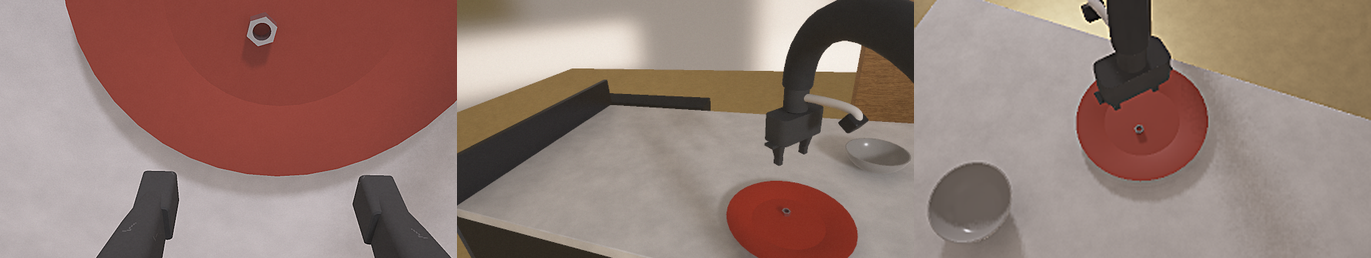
[request] Estimate the distance between the camera and the plate at (282, 88).
[reply] 26.5 cm
[request] How far away from the viewer does the nut at (265, 37) sit?
[reply] 24.0 cm
[request] The nut at (265, 37) to point (271, 124), how far?
[reply] 6.4 cm
[request] Tell me the distance from the viewpoint to point (397, 16).
[reply] 23.6 cm
[request] Depth to point (6, 15), please.
[reply] 24.6 cm
[request] Give me the direct distance from the plate at (282, 88) to point (451, 61).
[reply] 10.2 cm
[request] Using depth, how far is point (397, 16) from point (184, 163)?
[reply] 17.8 cm
[request] How much is the distance from point (451, 198) to point (232, 218)?
[reply] 17.7 cm
